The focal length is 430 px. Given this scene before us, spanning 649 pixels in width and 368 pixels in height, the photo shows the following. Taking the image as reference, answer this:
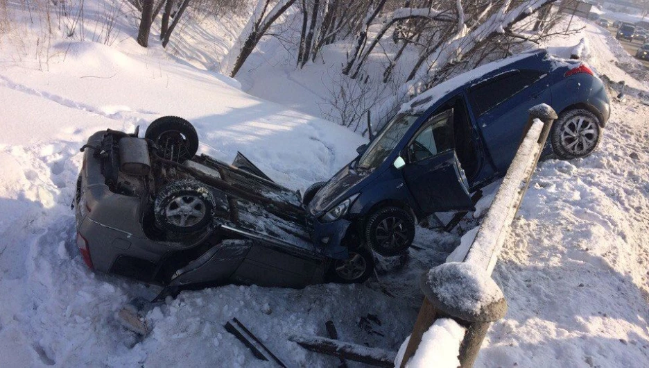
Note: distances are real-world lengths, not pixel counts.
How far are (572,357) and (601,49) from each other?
29.6 metres

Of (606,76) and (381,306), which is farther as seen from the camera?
(606,76)

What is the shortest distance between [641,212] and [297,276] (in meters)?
4.54

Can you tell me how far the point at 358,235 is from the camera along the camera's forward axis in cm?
474

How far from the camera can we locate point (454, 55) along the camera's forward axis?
10.4 meters

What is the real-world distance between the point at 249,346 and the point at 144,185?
1.86 meters

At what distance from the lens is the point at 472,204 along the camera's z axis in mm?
4316

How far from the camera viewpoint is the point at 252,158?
7.10 meters

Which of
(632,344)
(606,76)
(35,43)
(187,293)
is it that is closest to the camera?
(632,344)

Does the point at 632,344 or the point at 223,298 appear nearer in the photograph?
the point at 632,344

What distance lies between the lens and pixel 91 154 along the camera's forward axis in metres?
4.17

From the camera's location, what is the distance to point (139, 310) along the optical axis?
387cm

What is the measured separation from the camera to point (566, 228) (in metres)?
4.70

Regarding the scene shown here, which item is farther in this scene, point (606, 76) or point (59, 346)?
point (606, 76)

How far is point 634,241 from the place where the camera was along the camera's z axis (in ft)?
15.6

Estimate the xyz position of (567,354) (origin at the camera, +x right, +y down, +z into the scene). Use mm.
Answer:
(1608, 1126, 2846)

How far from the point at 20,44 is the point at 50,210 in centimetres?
501

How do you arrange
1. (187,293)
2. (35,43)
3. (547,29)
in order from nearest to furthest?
(187,293) < (35,43) < (547,29)

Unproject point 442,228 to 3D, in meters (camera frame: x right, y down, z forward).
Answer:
(1.64, 0.61, 5.95)

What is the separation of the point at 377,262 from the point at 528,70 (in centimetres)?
318

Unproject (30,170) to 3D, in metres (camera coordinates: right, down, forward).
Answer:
(-3.38, -0.16, 4.95)

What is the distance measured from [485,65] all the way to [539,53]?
696mm

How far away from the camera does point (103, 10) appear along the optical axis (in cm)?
1406
